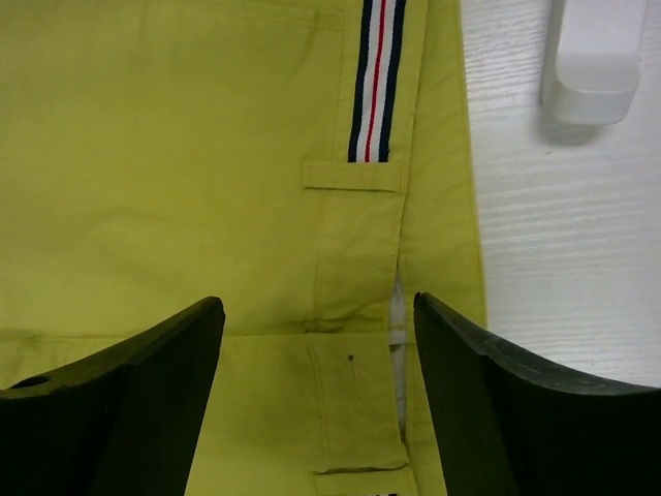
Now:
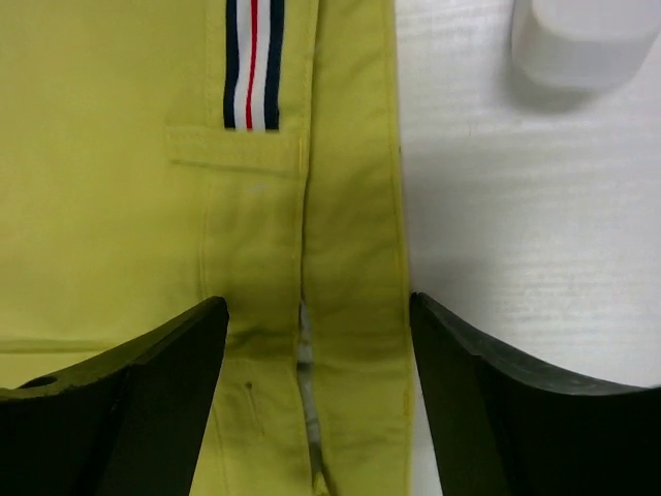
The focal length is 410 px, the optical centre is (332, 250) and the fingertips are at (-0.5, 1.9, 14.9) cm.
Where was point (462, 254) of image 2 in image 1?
[518, 248]
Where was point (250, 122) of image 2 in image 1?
[368, 157]
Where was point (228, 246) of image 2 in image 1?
[342, 246]
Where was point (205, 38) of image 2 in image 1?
[337, 105]
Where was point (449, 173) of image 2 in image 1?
[505, 189]
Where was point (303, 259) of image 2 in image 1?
[399, 256]
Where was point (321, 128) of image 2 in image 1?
[417, 161]
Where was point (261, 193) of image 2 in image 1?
[372, 206]
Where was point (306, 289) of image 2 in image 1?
[402, 278]
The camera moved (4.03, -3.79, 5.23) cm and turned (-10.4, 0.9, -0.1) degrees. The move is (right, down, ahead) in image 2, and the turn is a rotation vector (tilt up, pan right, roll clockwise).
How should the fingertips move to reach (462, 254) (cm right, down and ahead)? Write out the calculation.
In image 1: (518, 248)
Lens distortion: small
Corrected for the turn = (518, 248) rotated by (10.4, -0.9, 0.1) degrees = (514, 173)
Parallax in y = 173 − 254 = -81 px
Pixels from centre = 173 − 250 = -77 px
Depth = (focal length × move down − pixels from centre × move ahead) / parallax = (410 × (-3.79) − (-77) × 5.23) / (-81) = (-1553.9 − (-402.71)) / (-81) = -1151.19 / (-81) = 14.2 cm
Right of the camera = (x − centre x) × depth / focal length = (462 − 332) × 14.2 / 410 = 4.5 cm
Down from the camera = (y − centre y) × depth / focal length = (254 − 250) × 14.2 / 410 = 0.1 cm
Offset = (right, down, depth) − fingertips = (4.5, 0.1, 14.2) − (-0.5, 1.9, 14.9) = (5.0, -1.8, -0.7) cm
Between the fingers? no
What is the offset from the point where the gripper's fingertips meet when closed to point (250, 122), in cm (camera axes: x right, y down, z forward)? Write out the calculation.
In image 1: (368, 157)
Lens distortion: small
Corrected for the turn = (368, 157) rotated by (10.4, -0.9, 0.1) degrees = (364, 75)
Parallax in x = 364 − 250 = 114 px
Pixels from centre = 364 − 332 = 32 px
Depth = (focal length × move right − pixels from centre × move ahead) / parallax = (410 × 4.03 − 32 × 5.23) / 114 = (1652.3 − 167.36) / 114 = 1484.94 / 114 = 13.0 cm
Right of the camera = (x − centre x) × depth / focal length = (250 − 332) × 13.0 / 410 = -2.6 cm
Down from the camera = (y − centre y) × depth / focal length = (122 − 250) × 13.0 / 410 = -4.1 cm
Offset = (right, down, depth) − fingertips = (-2.6, -4.1, 13.0) − (-0.5, 1.9, 14.9) = (-2.1, -6.0, -1.9) cm
Between the fingers? no
